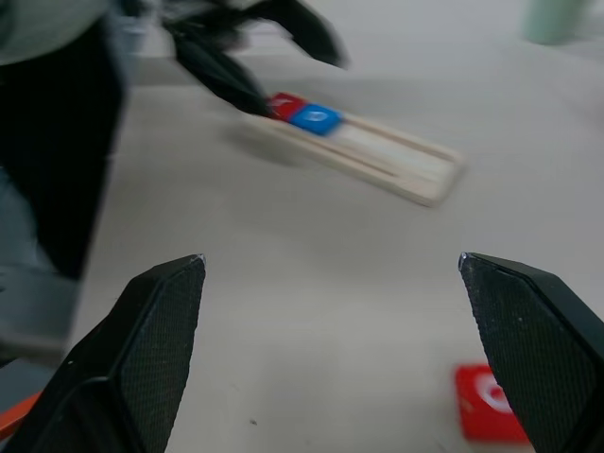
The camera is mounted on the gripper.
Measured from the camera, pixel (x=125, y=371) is 5.8 cm away.
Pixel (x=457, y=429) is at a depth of 15.1 cm.
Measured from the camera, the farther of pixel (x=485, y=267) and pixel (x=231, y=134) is pixel (x=231, y=134).
